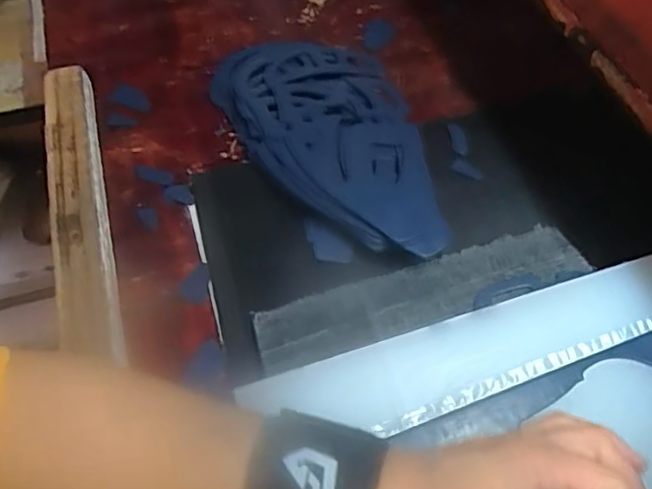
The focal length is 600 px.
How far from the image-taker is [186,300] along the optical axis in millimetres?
441

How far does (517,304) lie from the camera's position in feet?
1.238

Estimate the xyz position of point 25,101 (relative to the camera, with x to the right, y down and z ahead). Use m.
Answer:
(-0.418, -0.201, 0.854)

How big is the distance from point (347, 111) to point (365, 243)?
0.129 meters

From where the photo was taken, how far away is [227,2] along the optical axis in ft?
2.052

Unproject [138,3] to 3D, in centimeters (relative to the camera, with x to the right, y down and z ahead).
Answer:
(-19.0, -24.6, 61.0)

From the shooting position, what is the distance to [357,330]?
0.405 m

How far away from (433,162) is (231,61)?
0.224 meters

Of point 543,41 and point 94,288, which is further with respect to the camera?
point 543,41

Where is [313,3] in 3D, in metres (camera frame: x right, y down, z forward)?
(-0.013, -0.257, 0.627)

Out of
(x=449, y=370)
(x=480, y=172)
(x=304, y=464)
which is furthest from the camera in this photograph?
(x=480, y=172)

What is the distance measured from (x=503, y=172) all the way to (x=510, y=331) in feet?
0.570

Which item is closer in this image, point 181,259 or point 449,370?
point 449,370

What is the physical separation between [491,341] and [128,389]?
0.206 m

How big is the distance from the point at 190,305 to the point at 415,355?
0.172 metres

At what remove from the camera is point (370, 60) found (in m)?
0.576

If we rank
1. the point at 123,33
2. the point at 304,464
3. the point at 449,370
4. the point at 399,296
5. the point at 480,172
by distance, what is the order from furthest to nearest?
the point at 123,33 > the point at 480,172 > the point at 399,296 > the point at 449,370 > the point at 304,464

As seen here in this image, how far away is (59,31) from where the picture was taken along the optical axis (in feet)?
1.953

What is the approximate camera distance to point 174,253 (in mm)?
462

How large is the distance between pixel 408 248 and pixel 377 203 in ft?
0.138

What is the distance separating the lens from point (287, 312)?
0.427 metres

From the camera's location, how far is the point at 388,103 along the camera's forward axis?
501 millimetres

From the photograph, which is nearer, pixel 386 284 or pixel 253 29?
pixel 386 284
